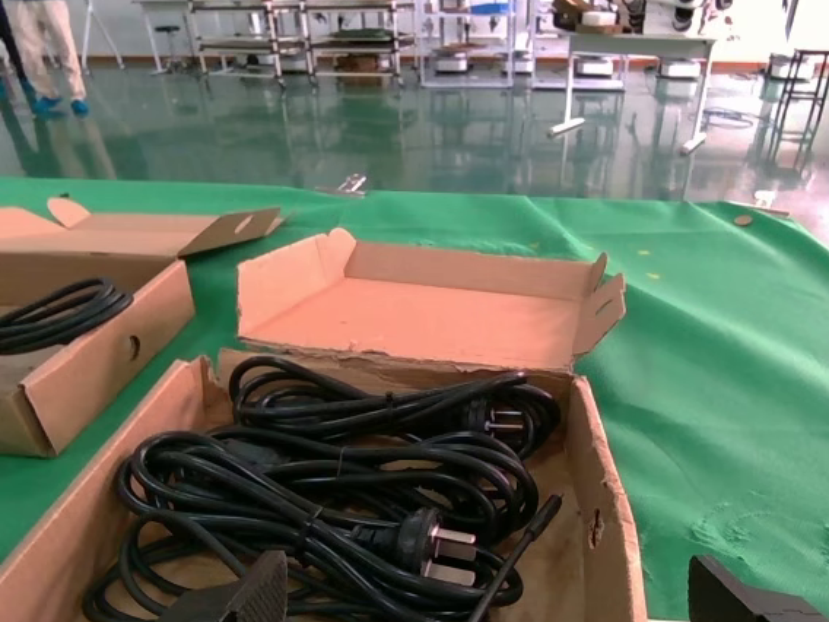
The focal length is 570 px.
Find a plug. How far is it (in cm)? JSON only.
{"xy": [413, 543], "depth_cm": 24.7}
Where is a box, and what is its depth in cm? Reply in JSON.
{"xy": [56, 389], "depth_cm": 34.0}
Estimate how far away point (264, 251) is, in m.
0.588
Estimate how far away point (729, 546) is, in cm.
28.8
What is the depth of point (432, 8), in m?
4.714
